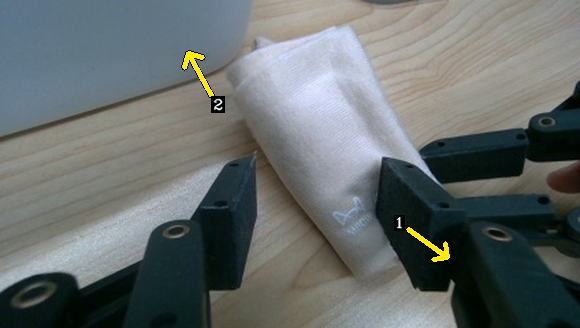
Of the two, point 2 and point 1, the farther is point 2.
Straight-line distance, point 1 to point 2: 113 mm.
